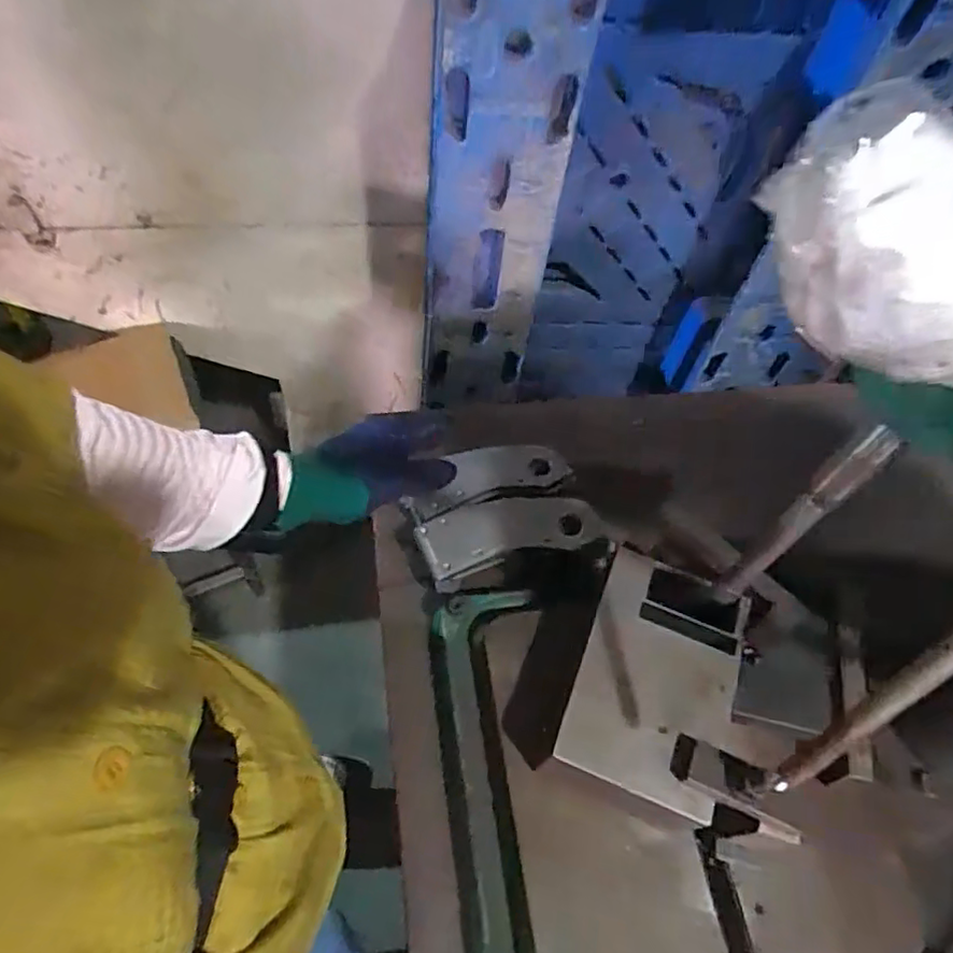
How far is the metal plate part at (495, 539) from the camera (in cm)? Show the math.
Edge pixels: (422, 555), (592, 509)
Physical size ≈ 17.2 cm
Size in the image = sqrt((592 - 422)^2 + (555 - 509)^2) = 176 px
Focal length ≈ 660 px
Depth = focal length * physical size / size in the image = 660 * 17.2 / 176 = 64.5 cm
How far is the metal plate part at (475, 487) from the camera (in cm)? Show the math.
Edge pixels: (402, 505), (565, 463)
Physical size ≈ 18.0 cm
Size in the image = sqrt((565 - 402)^2 + (505 - 463)^2) = 168 px
Depth = focal length * physical size / size in the image = 660 * 18.0 / 168 = 70.7 cm
